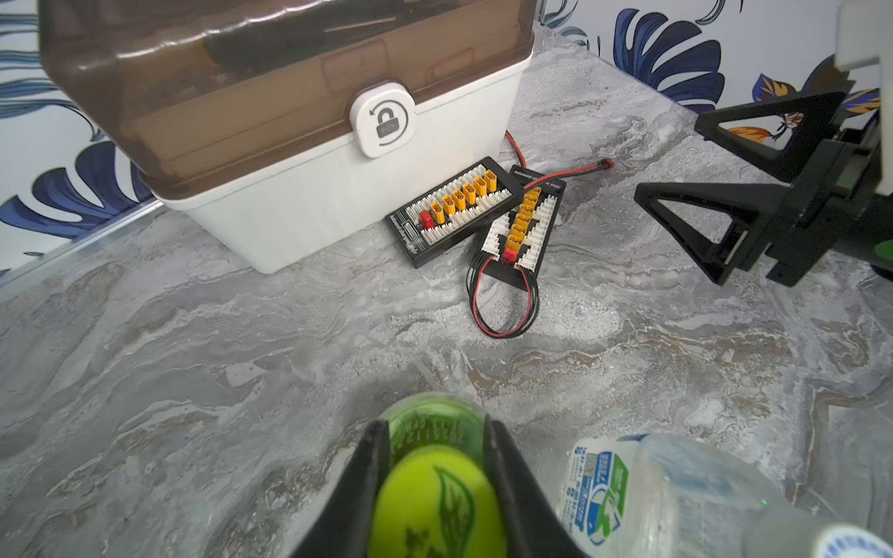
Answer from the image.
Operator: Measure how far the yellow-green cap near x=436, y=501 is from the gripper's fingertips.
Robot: 30 millimeters.
